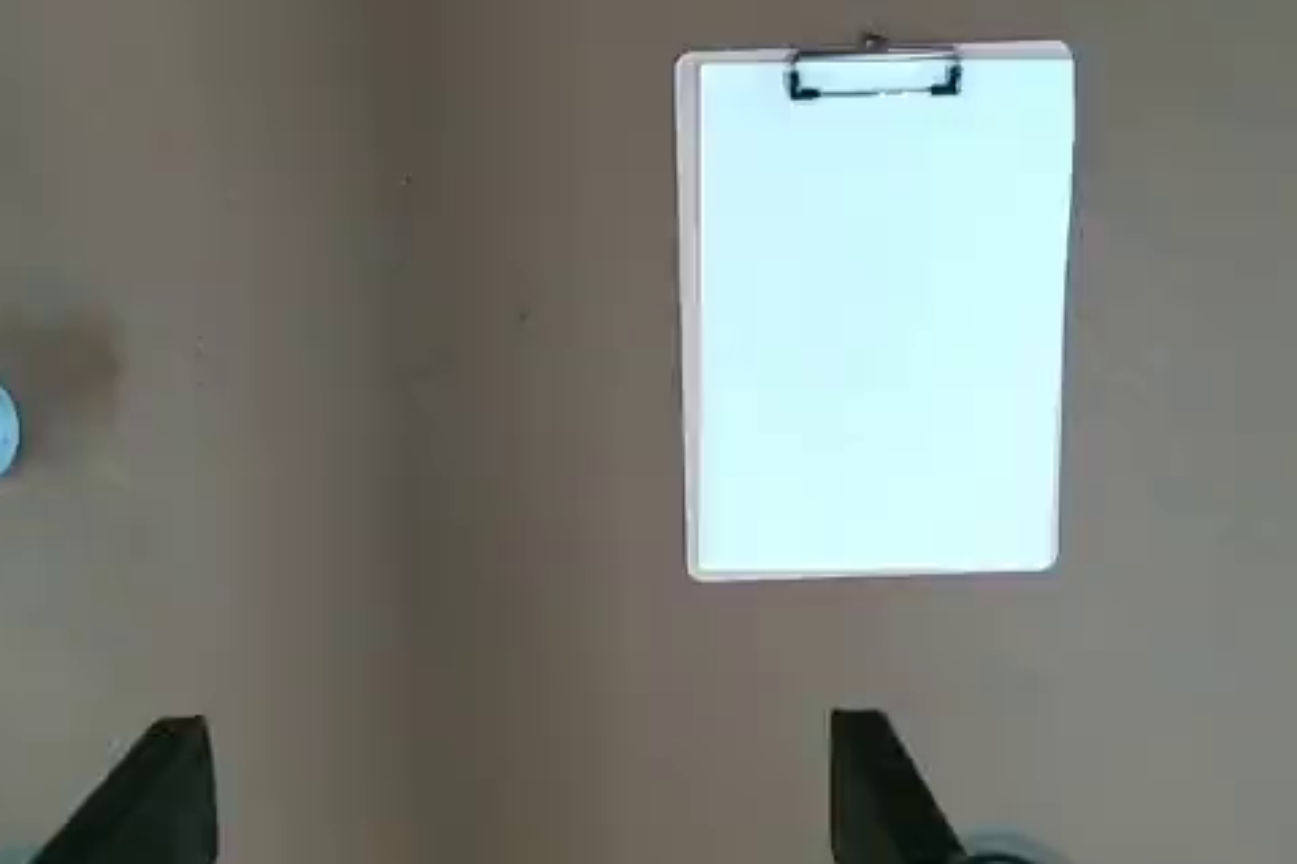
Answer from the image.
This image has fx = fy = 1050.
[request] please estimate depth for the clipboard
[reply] 597 mm.
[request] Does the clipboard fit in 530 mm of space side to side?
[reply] Yes.
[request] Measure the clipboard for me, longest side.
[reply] 314 mm.
